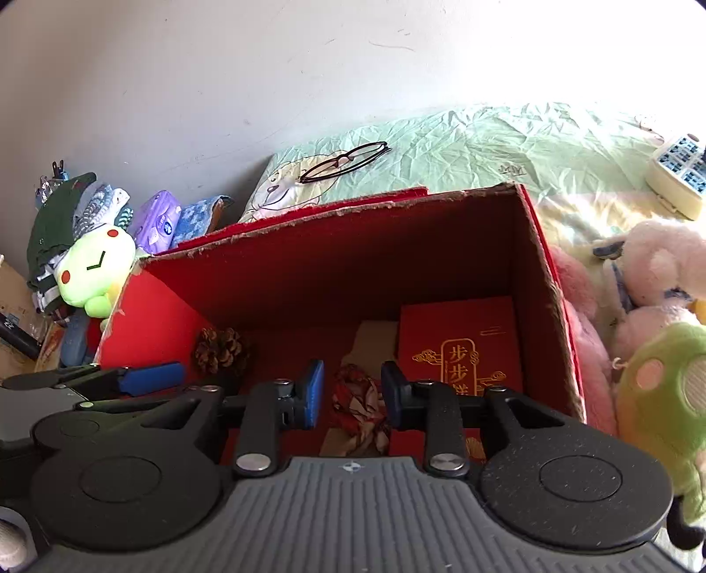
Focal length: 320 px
The 3D distance between the spot at (547, 47) and the spot at (414, 126) comes to 0.27 m.
The estimated distance from the spot at (282, 354) to the spot at (174, 98) is 0.52 m.
The depth of the spot at (414, 126) exceeds that of the spot at (126, 310) by 0.24 m.
The spot at (388, 522) sits 0.04 m from the camera.
The spot at (599, 403) is at a depth of 0.11 m.
The range from the camera to the spot at (547, 47) is 0.34 m.
As far as I can tell, the spot at (282, 354) is 0.29 m from the camera.
